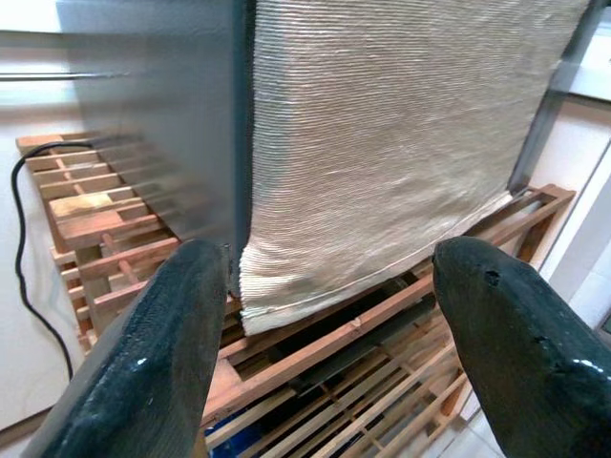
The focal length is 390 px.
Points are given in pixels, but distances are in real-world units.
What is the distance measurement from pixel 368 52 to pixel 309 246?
115mm

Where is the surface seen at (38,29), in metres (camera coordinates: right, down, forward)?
(-0.329, -0.251, 0.472)

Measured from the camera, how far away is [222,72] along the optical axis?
0.649ft

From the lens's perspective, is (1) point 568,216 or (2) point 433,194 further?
(1) point 568,216

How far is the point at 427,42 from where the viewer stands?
0.216m

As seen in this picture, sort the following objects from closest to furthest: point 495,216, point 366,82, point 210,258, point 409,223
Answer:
point 210,258, point 366,82, point 409,223, point 495,216

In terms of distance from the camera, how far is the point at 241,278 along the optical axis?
0.782ft

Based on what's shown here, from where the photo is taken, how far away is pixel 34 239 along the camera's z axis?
58.0cm

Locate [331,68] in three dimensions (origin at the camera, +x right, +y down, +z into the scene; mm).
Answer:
(14, -79, 184)

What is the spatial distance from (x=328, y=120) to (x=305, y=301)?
0.122m

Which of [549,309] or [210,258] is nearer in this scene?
[549,309]

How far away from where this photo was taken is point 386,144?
0.777ft

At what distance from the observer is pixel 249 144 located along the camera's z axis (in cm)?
20.8

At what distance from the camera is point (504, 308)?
0.069 metres

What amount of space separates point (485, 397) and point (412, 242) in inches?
9.40

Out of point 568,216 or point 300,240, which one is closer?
point 300,240

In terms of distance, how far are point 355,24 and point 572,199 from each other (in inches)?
21.67

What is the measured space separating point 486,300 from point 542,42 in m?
0.329

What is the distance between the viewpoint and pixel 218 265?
91 mm

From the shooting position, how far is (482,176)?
357mm

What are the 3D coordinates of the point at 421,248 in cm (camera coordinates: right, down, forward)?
(10.0, 1.5, 32.3)

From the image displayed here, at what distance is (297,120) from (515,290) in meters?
0.144

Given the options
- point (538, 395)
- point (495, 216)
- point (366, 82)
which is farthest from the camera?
point (495, 216)
